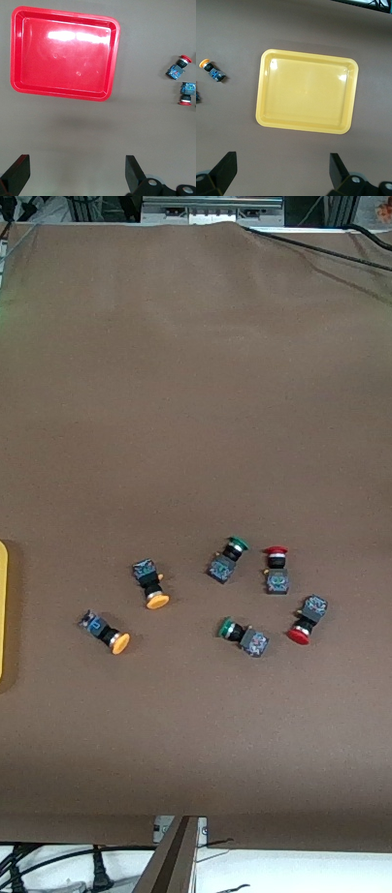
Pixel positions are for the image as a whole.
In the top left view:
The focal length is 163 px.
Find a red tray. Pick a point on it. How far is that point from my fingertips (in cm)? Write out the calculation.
Where the fingertips would meet: pixel (78, 158), depth ~ 16.4 cm
Red tray: pixel (63, 53), depth ~ 53.3 cm
Ahead = object depth - fingertip depth = 53.3 - 16.4 = 36.9 cm
Right of the fingertips ~ -7.0 cm
Down from the fingertips ~ -20.5 cm
Straight-line distance = sqrt(ahead**2 + right**2 + down**2) = sqrt(36.9**2 + (-7.0)**2 + (-20.5)**2) = 42.8 cm
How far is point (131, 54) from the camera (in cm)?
53.5
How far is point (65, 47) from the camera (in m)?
0.529
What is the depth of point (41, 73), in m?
0.547
